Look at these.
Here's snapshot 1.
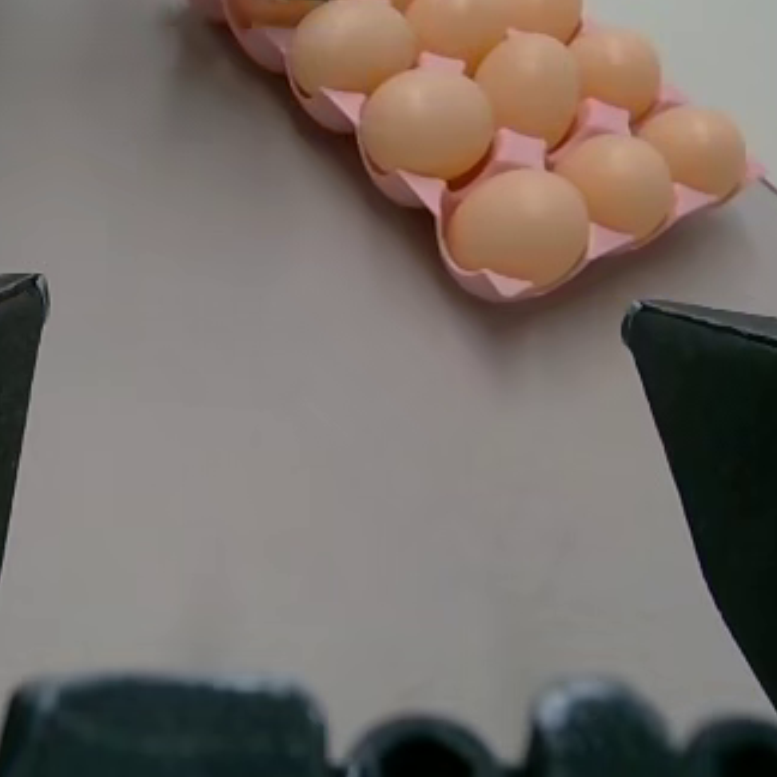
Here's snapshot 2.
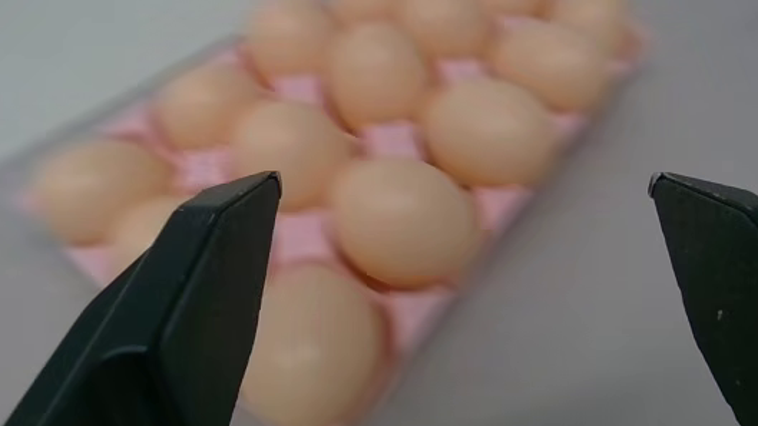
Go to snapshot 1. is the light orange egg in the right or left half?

right

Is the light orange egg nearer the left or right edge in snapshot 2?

left

